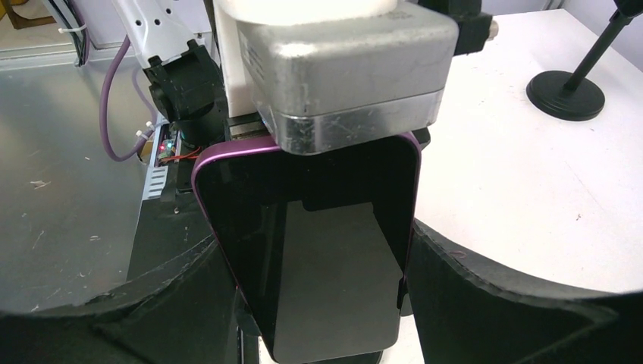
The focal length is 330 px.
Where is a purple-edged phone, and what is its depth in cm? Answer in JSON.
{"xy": [308, 214], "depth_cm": 11.0}
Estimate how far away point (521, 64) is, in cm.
61.3
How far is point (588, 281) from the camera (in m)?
0.363
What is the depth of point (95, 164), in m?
0.483
